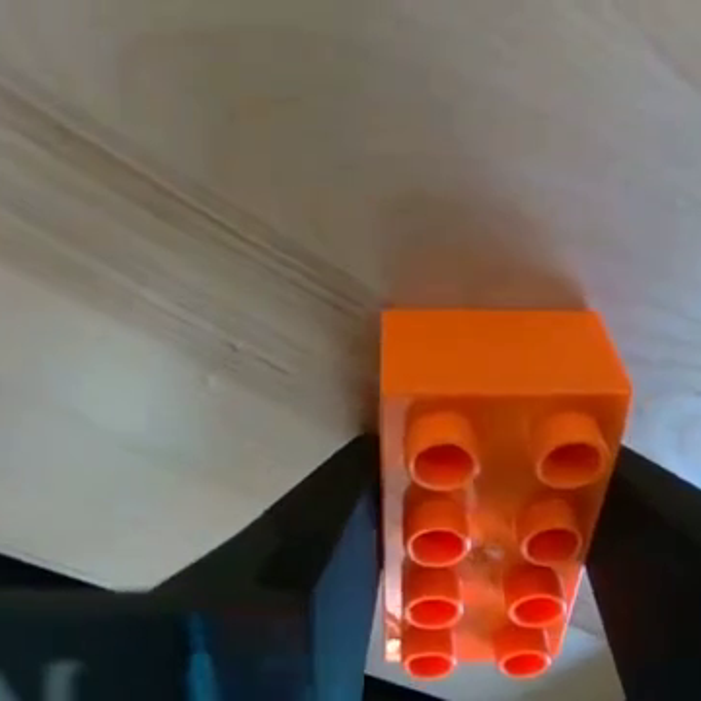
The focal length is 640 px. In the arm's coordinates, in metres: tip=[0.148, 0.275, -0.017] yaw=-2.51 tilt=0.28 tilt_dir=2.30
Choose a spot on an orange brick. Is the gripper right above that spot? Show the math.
Orange brick: pixel (499, 485)
Where the gripper would land: (489, 458)
Gap right in the image ~ -0.001 m
Gap up in the image ~ 0.014 m, ignoring height (the point only appears below the landing spot because of the viewpoint)
Image right, in the arm's axes = (cos(yaw), sin(yaw)) = (cos(-2.51), sin(-2.51)) = (-0.807, -0.590)
Image up, in the arm's axes = (-sin(yaw), cos(yaw)) = (0.590, -0.807)
Move = gap right * image right + gap up * image up = -0.001 * (-0.807, -0.590) + 0.014 * (0.590, -0.807) = (0.009, -0.011) m
New position = tip + move = (0.148, 0.275) + (0.009, -0.011) = (0.157, 0.264) m
Length of the move = sqrt(0.009**2 + (-0.011)**2) = 0.014 m
Lined up (within 0.02 m)? 0.014 < 0.02, so yes
